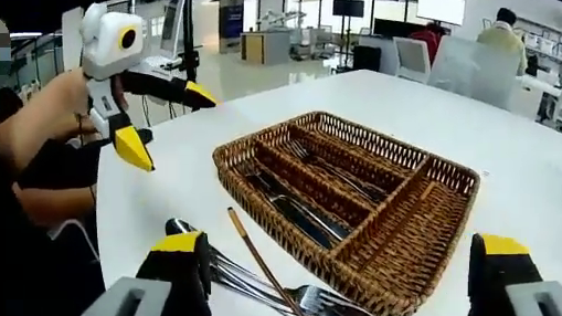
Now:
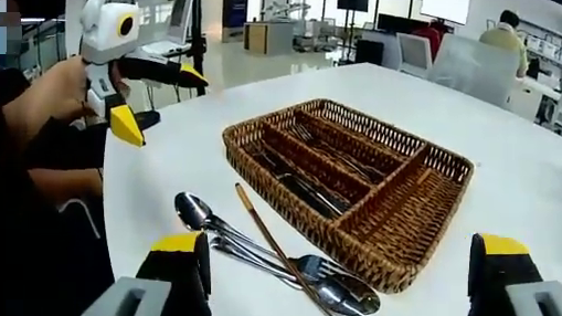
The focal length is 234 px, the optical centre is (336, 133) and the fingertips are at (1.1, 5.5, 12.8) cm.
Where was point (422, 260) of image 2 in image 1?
[427, 288]
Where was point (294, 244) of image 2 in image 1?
[290, 273]
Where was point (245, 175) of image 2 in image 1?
[238, 198]
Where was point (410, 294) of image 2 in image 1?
out of view
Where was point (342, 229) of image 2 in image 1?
[340, 259]
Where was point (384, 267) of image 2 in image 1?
[387, 300]
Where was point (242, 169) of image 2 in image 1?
[234, 192]
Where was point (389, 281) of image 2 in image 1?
[392, 311]
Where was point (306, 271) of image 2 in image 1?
[303, 302]
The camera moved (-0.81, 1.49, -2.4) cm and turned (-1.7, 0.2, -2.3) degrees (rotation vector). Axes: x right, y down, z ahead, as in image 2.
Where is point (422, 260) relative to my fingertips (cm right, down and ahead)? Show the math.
Same point in image 1: (427, 288)
Lens distortion: too large to triangulate
Depth ≈ 18.6 cm
Right of the camera ≈ 8.1 cm
Down from the camera ≈ 12.0 cm
From the fingertips = (right, down, depth) − fingertips = (8.1, 12.0, 18.6) − (1.1, 5.5, 12.8) = (7.0, 6.5, 5.8) cm
Would closing now pinch that exact spot? no
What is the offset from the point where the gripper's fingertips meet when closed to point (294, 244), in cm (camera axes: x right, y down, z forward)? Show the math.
Same point in image 1: (290, 273)
Lens distortion: too large to triangulate
Depth ≈ 25.2 cm
Right of the camera ≈ -4.9 cm
Down from the camera ≈ 13.2 cm
From the fingertips = (right, down, depth) − fingertips = (-4.9, 13.2, 25.2) − (1.1, 5.5, 12.8) = (-6.0, 7.7, 12.4) cm
Would closing now pinch that exact spot? no
